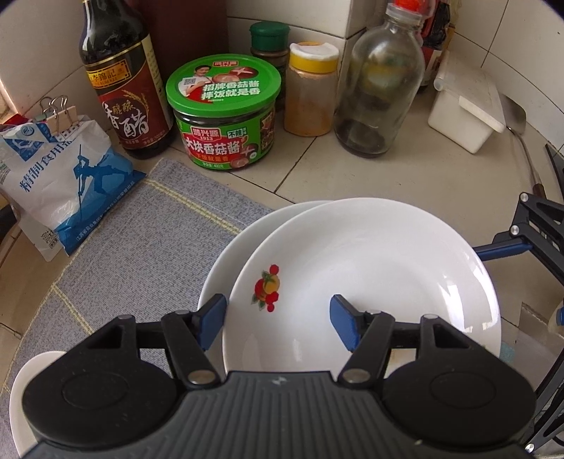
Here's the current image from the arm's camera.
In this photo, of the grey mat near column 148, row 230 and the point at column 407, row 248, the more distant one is the grey mat near column 148, row 230.
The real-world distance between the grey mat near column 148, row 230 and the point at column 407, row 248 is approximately 21cm.
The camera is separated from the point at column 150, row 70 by 18cm.
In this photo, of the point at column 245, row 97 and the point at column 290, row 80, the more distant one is the point at column 290, row 80.
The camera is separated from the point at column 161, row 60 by 20cm.
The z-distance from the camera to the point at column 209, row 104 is 18cm.
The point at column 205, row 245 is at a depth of 21cm.
